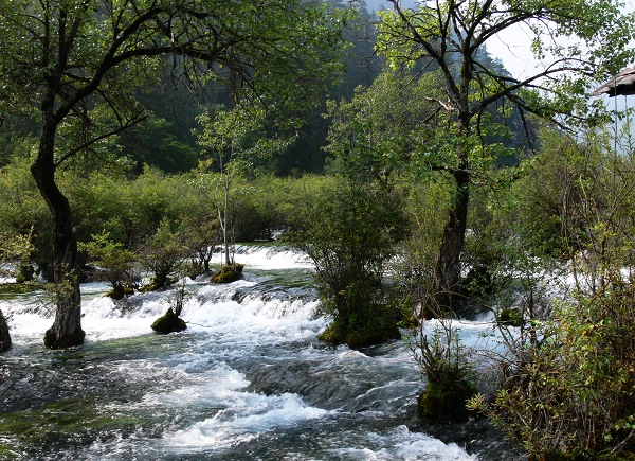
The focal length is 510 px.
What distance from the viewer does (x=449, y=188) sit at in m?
9.16

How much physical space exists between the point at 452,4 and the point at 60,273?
32.2 ft

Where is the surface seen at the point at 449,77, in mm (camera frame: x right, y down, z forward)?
(2980, -3447, 11445)

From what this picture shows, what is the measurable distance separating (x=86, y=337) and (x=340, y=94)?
182 feet

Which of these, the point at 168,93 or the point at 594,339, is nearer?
the point at 594,339

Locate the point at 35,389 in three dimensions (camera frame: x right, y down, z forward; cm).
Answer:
(-482, 271, 865)

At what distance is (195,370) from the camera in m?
9.77

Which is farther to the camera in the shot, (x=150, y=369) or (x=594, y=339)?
(x=150, y=369)

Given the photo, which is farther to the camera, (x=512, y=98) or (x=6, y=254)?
(x=512, y=98)

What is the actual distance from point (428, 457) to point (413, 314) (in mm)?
1837

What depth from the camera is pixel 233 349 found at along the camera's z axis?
37.4 feet

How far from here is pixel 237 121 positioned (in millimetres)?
9938

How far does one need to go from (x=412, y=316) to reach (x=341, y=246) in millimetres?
3729

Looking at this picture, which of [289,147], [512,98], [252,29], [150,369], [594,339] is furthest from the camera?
[289,147]

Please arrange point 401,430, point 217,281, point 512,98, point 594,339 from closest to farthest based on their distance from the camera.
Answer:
1. point 594,339
2. point 401,430
3. point 512,98
4. point 217,281

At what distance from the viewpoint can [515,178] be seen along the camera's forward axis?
9734mm

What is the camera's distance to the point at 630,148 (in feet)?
15.2

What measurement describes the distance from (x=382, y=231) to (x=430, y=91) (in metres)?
21.5

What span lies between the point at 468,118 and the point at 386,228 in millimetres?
3537

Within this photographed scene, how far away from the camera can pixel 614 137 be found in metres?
4.61

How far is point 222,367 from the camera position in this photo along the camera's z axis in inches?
393

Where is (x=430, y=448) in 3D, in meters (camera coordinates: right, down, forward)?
(1.34, 2.58, 6.00)

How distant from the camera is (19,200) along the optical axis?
22.9 metres
